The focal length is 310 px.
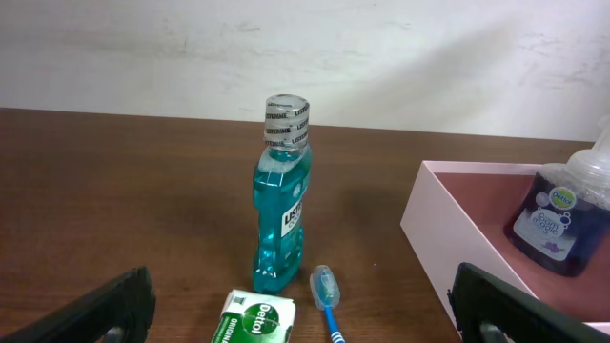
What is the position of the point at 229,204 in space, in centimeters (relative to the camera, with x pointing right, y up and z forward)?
(-9.7, -4.0, 39.2)

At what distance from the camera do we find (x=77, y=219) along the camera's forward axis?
341mm

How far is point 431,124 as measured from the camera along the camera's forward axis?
0.65 meters

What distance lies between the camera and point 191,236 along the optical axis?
1.104 ft

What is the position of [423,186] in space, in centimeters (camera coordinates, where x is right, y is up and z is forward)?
(12.6, -1.5, 33.3)

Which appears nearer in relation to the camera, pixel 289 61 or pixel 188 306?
pixel 188 306

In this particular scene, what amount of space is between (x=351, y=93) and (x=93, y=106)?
492 mm

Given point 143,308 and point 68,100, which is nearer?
point 143,308

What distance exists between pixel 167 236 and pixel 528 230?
40.5cm

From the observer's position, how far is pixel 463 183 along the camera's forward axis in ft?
1.15

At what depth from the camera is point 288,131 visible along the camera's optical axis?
214 mm

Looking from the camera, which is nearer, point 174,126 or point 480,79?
point 174,126

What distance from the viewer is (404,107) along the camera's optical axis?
62.6 cm

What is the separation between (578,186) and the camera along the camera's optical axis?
0.30 metres

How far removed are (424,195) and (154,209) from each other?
311 mm

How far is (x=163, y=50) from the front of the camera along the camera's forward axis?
1.770 ft

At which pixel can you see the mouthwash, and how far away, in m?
(281,206), 0.229 m

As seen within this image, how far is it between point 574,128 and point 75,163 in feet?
3.14
